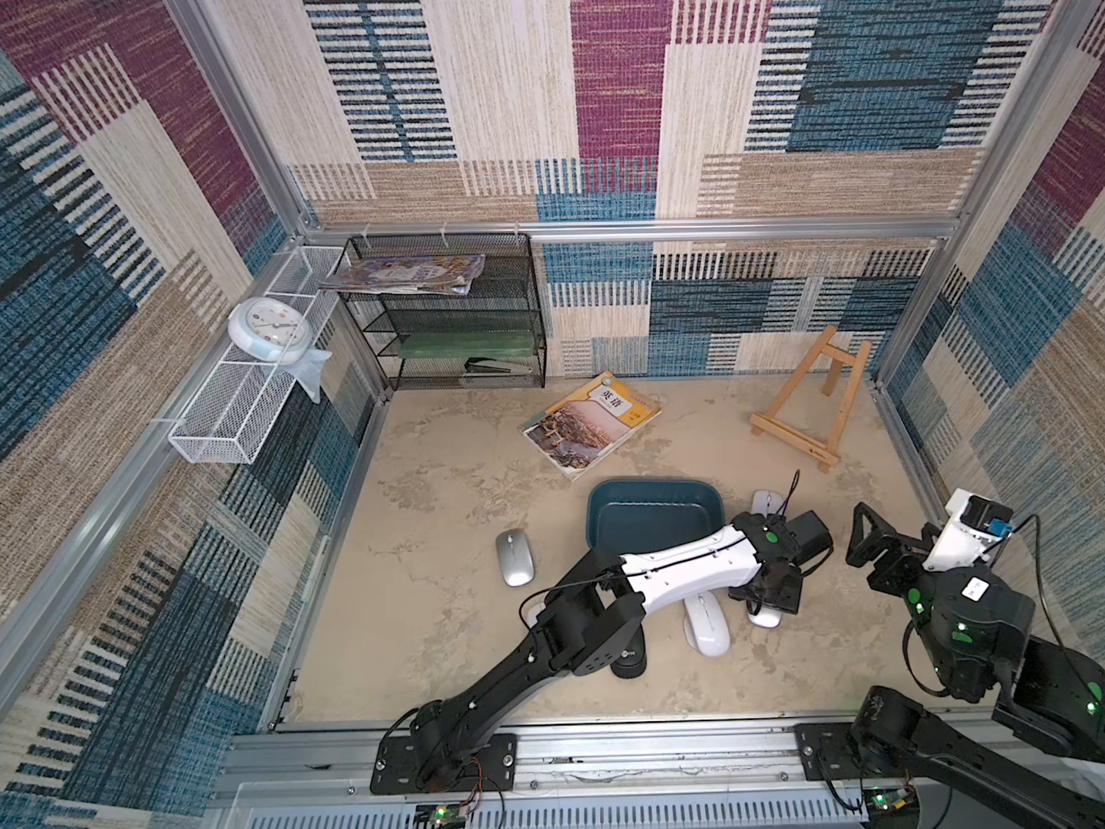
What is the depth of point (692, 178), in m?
0.898
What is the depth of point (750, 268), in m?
1.052
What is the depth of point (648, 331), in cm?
116.0
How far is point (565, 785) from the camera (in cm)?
73.4
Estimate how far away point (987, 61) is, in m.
0.772
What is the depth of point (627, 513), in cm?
101.0
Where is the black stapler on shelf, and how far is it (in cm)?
(474, 364), 111.5 cm
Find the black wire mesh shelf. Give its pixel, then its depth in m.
(489, 335), 1.138 m
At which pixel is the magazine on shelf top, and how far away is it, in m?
(449, 273), 0.887 m
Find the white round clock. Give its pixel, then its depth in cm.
(277, 331), 76.6 cm
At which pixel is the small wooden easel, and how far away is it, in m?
(782, 432), 1.065 m
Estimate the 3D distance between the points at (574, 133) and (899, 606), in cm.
95.3
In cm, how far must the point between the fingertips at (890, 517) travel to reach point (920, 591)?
12.4
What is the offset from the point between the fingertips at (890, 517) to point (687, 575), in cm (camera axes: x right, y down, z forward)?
-25.7, 6.0, -4.5
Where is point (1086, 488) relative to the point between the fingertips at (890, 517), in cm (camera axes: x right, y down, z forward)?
32.1, -2.5, 8.7
